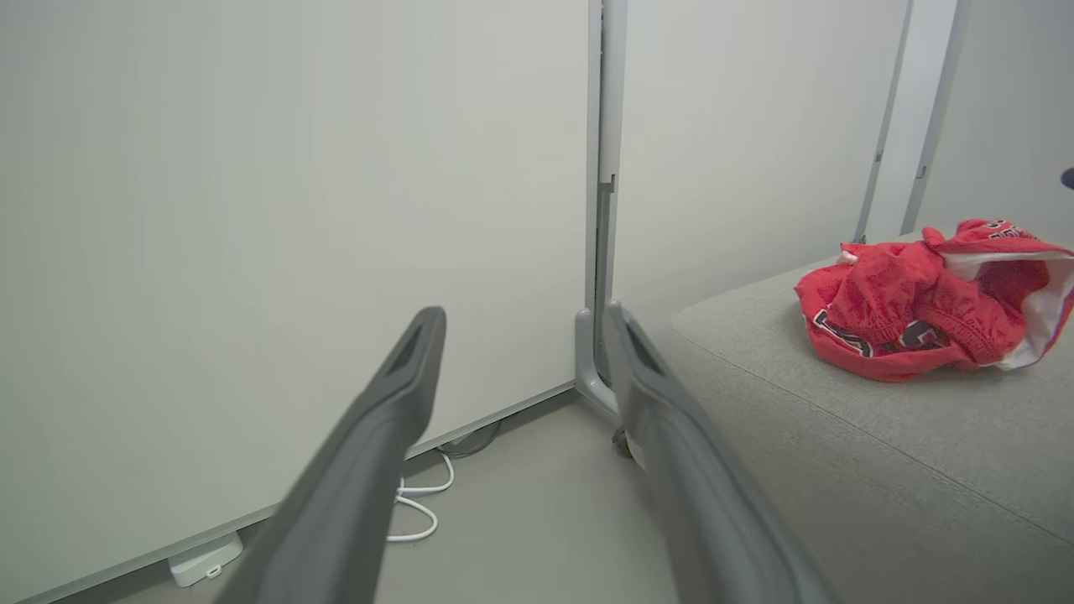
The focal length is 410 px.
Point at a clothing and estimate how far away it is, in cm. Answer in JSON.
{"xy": [905, 319], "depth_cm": 38.0}
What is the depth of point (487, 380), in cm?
77.0
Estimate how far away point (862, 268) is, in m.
0.401
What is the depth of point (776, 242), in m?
1.128
